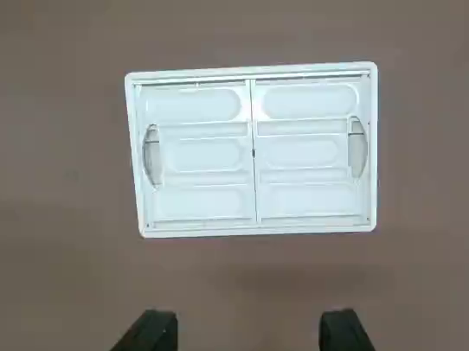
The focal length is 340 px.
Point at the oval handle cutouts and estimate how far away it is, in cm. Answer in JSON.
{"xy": [152, 154], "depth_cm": 58.9}
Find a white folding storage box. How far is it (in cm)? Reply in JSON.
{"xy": [251, 149], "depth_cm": 57.6}
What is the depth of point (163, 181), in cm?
59.0
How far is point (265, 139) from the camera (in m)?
0.572
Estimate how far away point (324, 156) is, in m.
0.574
